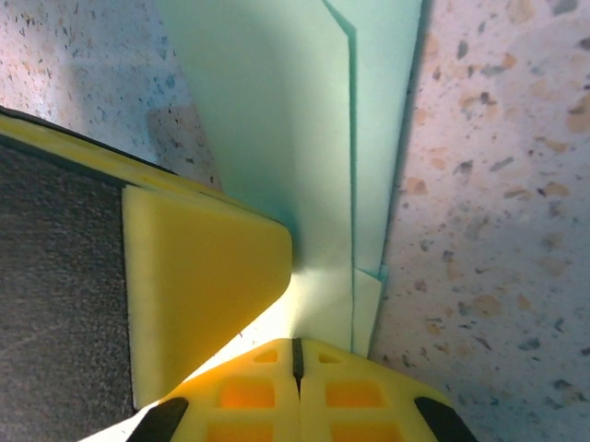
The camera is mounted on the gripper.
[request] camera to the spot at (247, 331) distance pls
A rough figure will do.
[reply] 10 centimeters
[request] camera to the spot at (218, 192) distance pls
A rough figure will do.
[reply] 9 centimeters
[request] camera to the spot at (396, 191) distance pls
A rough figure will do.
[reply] 7 centimeters
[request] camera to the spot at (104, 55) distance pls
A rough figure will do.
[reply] 11 centimeters
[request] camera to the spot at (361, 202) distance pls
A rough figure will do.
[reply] 7 centimeters
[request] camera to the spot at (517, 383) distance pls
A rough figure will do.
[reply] 6 centimeters
